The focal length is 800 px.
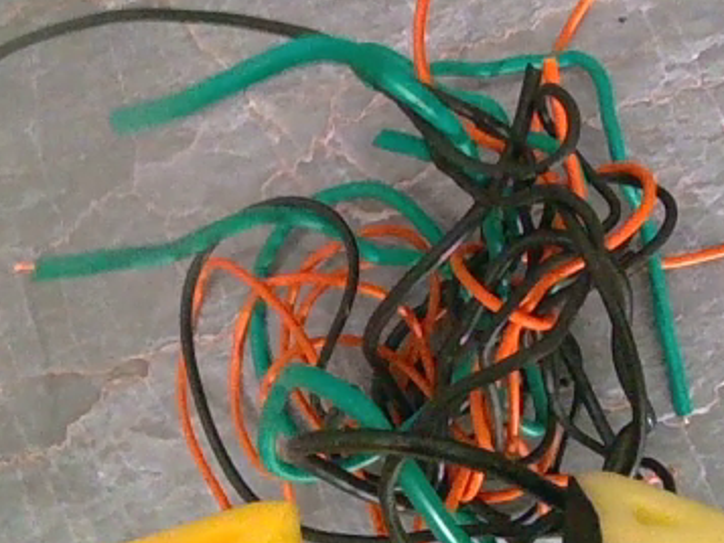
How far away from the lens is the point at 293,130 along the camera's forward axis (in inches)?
6.40

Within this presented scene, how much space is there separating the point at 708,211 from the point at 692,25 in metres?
0.035

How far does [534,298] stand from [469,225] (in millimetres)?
16

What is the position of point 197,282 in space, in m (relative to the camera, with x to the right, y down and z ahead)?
(-0.034, 0.002, 0.171)

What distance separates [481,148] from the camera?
142mm

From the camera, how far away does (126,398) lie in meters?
0.178

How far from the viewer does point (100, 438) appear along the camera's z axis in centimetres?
18.1

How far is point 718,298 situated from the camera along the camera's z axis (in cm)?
14.8

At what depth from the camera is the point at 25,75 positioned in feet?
0.572

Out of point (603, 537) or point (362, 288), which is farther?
point (362, 288)

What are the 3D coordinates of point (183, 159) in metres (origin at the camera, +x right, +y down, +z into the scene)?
(-0.037, -0.024, 0.169)

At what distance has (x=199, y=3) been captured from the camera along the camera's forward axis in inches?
6.44

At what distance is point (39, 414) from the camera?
0.601ft

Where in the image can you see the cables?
(491, 323)

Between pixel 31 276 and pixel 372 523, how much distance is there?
0.298ft

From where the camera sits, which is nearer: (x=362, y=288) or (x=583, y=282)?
(x=583, y=282)

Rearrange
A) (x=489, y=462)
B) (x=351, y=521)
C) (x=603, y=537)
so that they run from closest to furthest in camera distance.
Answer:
(x=603, y=537), (x=489, y=462), (x=351, y=521)

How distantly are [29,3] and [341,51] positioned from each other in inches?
2.76
